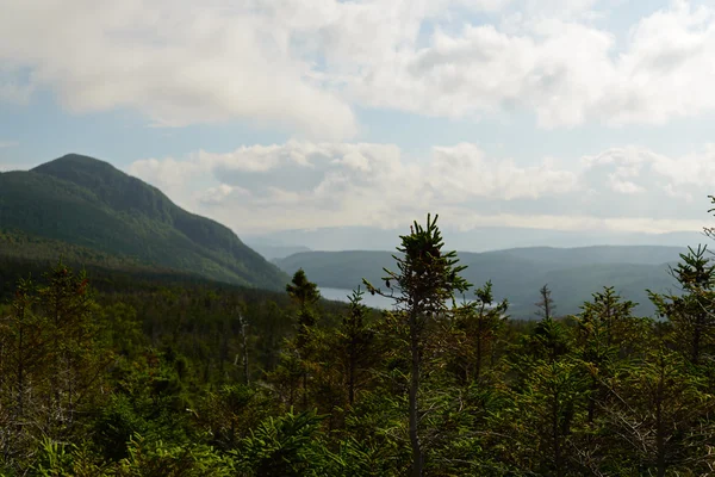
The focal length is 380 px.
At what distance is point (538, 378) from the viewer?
11375 mm

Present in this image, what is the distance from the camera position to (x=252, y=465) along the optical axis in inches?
419

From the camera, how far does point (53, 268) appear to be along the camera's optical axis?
22.5m

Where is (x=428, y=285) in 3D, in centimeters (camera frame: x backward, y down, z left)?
(-1034, 128, -193)

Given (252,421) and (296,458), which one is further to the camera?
(252,421)

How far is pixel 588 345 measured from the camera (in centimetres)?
1407

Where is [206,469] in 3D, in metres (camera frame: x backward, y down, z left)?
(-8.80, 5.34, 3.49)

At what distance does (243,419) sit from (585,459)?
46.9 feet

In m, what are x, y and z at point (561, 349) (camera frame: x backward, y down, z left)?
(-20.55, 6.02, -11.04)

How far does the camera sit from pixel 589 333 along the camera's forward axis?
16578 millimetres

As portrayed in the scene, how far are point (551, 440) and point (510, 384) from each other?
10.6 meters

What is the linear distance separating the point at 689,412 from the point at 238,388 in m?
17.2

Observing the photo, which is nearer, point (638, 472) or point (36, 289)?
point (638, 472)

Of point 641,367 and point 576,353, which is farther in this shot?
point 576,353

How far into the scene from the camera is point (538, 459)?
11.8m

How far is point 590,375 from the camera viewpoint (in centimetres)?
1204

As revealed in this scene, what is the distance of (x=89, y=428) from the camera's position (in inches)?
849

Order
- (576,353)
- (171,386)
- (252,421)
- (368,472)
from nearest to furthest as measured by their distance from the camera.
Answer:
1. (368,472)
2. (576,353)
3. (252,421)
4. (171,386)

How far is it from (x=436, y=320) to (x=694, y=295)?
1218 cm

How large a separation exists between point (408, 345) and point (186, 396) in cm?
3212

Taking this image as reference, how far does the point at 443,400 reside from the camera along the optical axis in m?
13.1

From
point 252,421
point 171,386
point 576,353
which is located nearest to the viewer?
point 576,353

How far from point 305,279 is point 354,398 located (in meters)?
13.7
